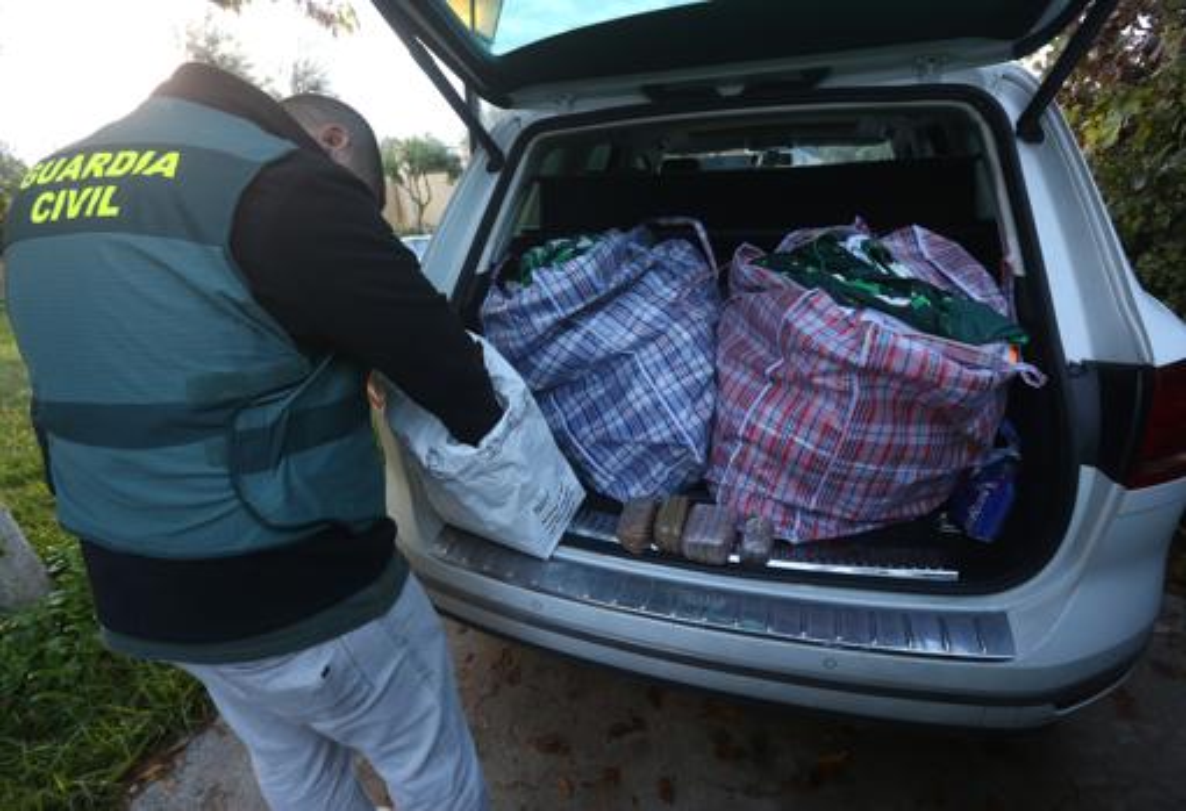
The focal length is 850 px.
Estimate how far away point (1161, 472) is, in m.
1.225
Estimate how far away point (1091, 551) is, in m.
1.257
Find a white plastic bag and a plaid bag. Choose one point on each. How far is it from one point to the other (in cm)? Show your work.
White plastic bag: at (496, 468), depth: about 136.5 cm
Plaid bag: at (849, 398), depth: about 144.4 cm
Offset across the image: about 60.4 cm
Depth offset = 144.4 - 136.5 = 7.9 cm
Total distance = sqrt(offset across the image^2 + depth offset^2) = sqrt(60.4^2 + 7.9^2) = 60.9 cm
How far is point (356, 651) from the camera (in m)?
1.210
